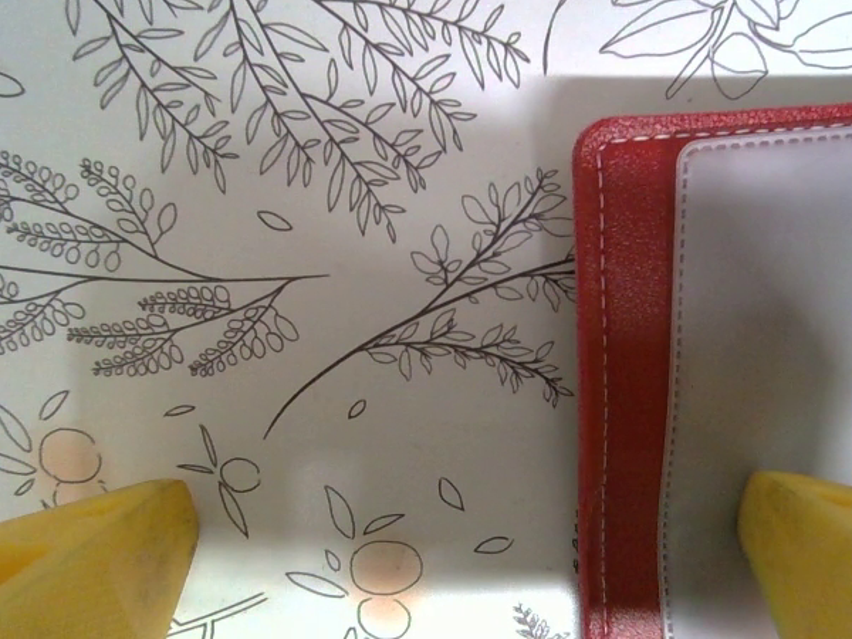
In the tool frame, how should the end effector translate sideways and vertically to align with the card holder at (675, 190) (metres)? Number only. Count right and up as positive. +0.030, +0.051
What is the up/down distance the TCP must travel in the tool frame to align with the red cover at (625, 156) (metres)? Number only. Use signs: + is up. +0.055
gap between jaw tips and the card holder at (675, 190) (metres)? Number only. 0.060
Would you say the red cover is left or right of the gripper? right
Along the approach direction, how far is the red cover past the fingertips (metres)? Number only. 0.012
